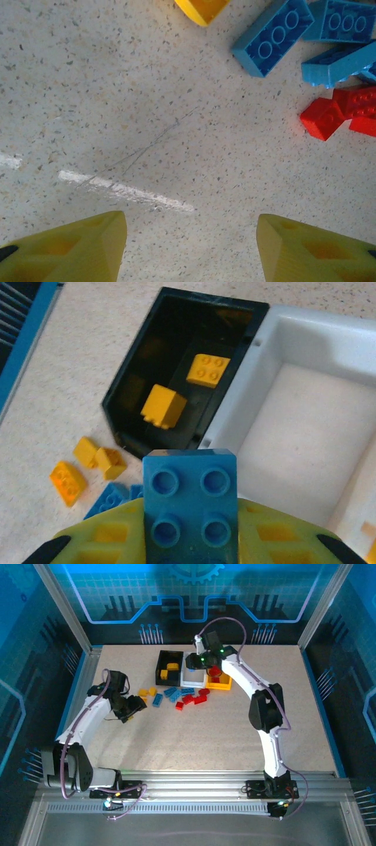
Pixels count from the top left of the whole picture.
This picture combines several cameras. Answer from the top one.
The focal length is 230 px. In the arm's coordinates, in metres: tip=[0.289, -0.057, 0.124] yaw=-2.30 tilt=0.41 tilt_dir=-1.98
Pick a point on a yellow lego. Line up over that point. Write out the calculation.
Yellow lego: pixel (201, 8)
Going straight down, the gripper lands at: (140, 138)
Error right in the image: about 0.044 m
Error up in the image: about 0.096 m
Image right, in the arm's axes = (cos(yaw), sin(yaw)) = (cos(-2.30), sin(-2.30)) = (-0.666, -0.746)
Image up, in the arm's axes = (-sin(yaw), cos(yaw)) = (0.746, -0.666)
Move = error right * image right + error up * image up = 0.044 * (-0.666, -0.746) + 0.096 * (0.746, -0.666) = (0.042, -0.097) m
New position = tip + move = (0.289, -0.057) + (0.042, -0.097) = (0.331, -0.154) m
Length of the move = sqrt(0.042^2 + (-0.097)^2) = 0.106 m
Lined up before moving (within 0.02 m)? 0.106 >= 0.02, so no
